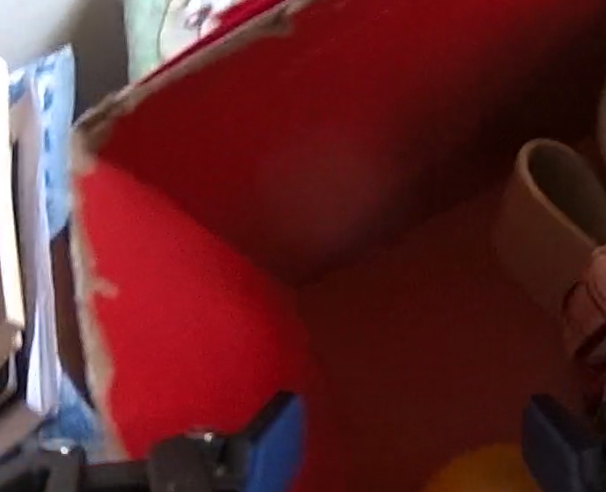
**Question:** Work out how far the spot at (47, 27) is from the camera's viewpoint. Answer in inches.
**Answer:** About 22.7 in

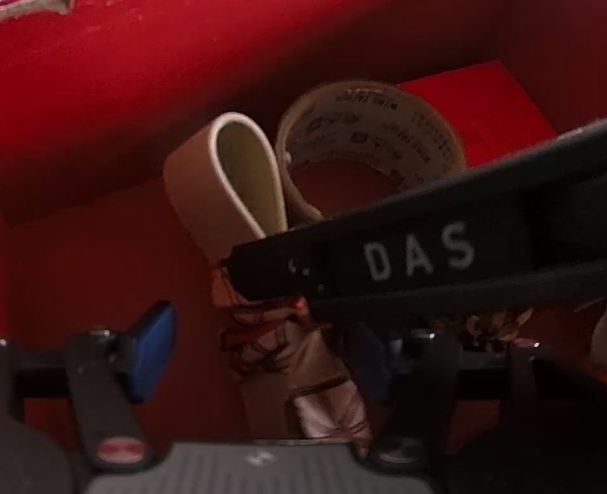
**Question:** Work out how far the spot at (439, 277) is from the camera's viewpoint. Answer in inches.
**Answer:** About 2.6 in

